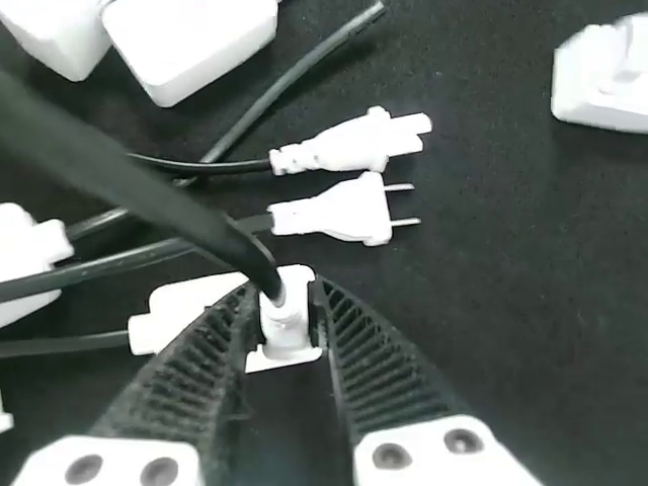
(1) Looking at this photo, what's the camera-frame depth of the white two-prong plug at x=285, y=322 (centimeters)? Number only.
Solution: 12.2
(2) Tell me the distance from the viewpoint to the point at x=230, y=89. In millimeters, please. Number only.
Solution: 153
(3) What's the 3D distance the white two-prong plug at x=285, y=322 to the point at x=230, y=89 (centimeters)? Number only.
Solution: 8.0
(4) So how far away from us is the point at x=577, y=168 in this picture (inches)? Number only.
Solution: 6.7
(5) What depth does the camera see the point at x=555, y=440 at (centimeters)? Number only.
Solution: 16.3
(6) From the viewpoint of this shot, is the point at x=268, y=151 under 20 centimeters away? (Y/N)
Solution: Y
